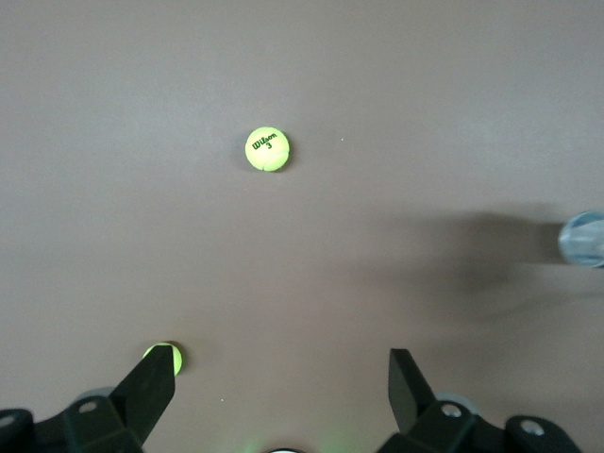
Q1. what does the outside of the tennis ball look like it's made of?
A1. fuzzy felt

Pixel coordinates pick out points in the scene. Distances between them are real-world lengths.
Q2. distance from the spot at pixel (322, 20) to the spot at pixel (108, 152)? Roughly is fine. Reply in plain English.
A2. Roughly 0.42 metres in a straight line.

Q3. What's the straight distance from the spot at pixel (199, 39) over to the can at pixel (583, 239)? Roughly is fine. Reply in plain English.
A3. approx 0.68 metres

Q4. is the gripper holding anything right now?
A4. no, its jaws are open with nothing gripped between them.

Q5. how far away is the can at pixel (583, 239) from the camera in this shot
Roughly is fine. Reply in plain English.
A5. I'd estimate 0.56 metres.

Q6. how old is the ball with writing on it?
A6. can't tell from the photo

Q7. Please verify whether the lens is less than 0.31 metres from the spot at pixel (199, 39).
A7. No.

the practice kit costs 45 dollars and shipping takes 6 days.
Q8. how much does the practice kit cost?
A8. the practice kit costs 45 dollars.

